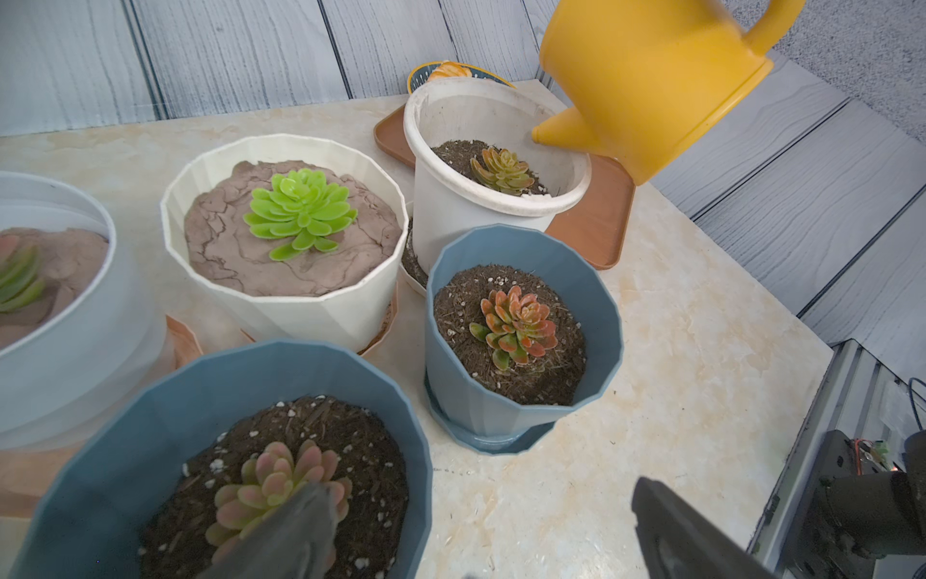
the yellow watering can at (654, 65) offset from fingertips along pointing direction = 165 millimeters
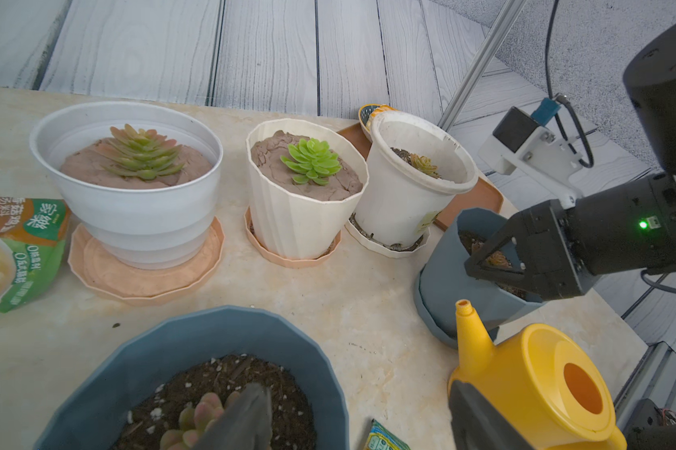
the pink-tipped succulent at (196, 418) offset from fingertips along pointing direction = 39 millimeters
